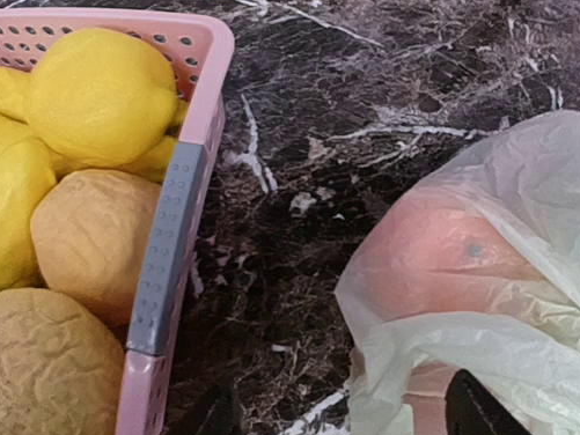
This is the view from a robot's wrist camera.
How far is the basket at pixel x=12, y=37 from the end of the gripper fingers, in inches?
roughly 10.1 inches

